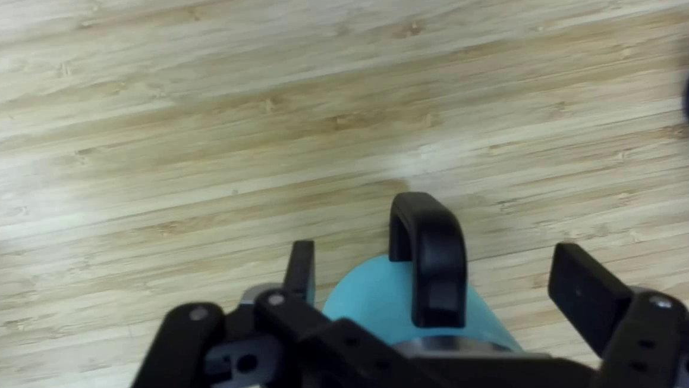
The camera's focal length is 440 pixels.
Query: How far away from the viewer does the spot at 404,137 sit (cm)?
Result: I'd say 23.3 cm.
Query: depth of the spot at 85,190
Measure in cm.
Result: Roughly 23.8 cm from the viewpoint.
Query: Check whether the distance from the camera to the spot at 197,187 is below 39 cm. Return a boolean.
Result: true
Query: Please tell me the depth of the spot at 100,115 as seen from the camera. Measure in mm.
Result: Looks like 232 mm.
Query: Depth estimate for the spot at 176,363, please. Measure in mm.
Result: The camera is 91 mm from the spot at 176,363.
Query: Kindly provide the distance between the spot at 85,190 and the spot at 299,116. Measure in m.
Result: It's about 0.121 m.
